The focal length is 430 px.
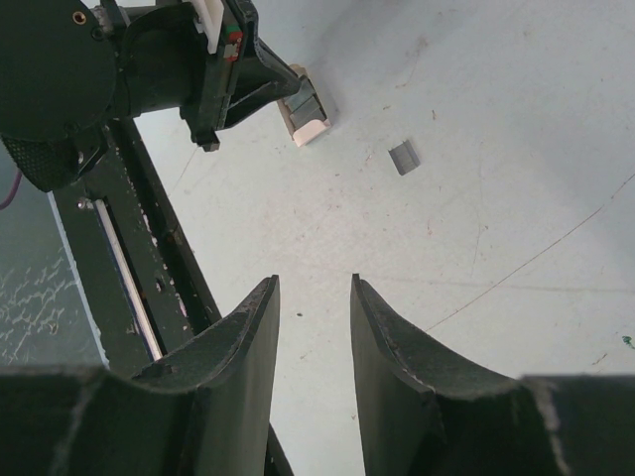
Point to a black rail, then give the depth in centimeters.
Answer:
[132,258], 44.4 centimeters

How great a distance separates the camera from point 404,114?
317 millimetres

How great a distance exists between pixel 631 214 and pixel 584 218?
2.3cm

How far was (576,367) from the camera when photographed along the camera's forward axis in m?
0.251

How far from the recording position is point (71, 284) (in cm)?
48.6

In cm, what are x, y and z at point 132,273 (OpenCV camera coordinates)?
(-19.2, 3.7, 44.3)

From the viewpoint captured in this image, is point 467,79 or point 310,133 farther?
point 310,133

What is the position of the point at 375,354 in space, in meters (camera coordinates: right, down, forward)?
(0.012, 0.023, 0.086)

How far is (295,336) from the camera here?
34.5 cm

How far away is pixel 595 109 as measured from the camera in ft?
0.847

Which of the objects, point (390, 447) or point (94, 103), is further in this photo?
point (94, 103)

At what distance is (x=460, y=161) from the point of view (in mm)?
294

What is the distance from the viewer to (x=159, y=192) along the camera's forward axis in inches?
17.40

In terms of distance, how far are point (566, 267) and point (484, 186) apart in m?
0.070

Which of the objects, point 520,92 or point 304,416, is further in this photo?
point 304,416

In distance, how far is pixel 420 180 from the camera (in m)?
0.307

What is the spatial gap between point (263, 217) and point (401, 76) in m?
0.159

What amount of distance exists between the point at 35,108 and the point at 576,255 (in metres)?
0.284
